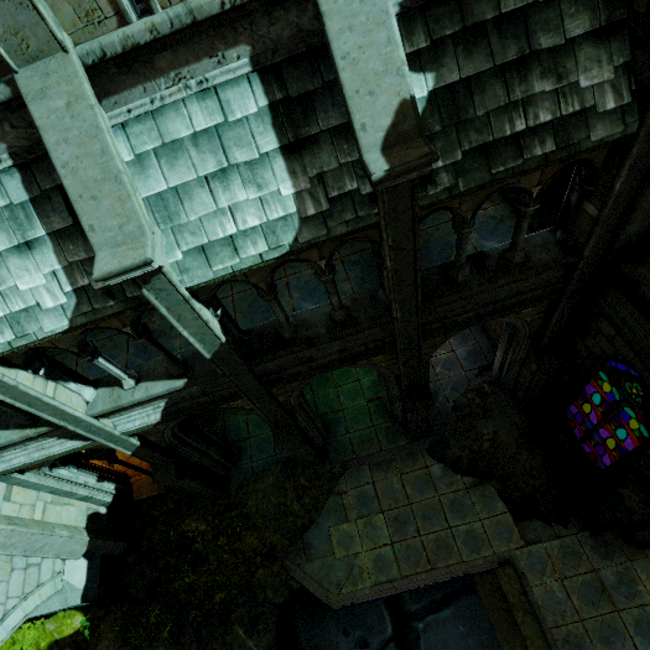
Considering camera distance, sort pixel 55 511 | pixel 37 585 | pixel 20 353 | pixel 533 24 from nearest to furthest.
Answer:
pixel 533 24, pixel 20 353, pixel 37 585, pixel 55 511

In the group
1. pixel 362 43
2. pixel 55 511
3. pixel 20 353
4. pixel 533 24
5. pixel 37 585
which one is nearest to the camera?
pixel 362 43

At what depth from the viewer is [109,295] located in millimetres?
5165

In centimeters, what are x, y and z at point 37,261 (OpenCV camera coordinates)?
(-379, -83, 500)

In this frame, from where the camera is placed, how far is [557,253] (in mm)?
6987

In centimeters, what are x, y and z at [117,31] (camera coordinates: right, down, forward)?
(-219, -308, 402)

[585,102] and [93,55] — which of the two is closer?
[93,55]

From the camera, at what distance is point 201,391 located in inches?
308

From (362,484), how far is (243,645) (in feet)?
16.8

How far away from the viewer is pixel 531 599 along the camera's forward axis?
959 cm

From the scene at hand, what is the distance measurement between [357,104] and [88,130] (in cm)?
287

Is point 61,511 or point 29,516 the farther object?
point 61,511

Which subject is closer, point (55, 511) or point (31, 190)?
point (31, 190)

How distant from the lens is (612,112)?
4.87 metres

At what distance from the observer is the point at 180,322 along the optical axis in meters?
5.66

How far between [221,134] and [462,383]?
10359 millimetres

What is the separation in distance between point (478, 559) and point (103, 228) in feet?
36.3

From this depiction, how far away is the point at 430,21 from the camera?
4.52 metres

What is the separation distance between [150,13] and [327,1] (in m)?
1.86

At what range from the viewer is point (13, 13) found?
357 centimetres

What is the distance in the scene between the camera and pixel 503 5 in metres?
4.51

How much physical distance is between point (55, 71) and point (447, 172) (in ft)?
14.7

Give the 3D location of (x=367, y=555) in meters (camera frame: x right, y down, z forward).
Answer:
(1.08, 6.13, 10.68)
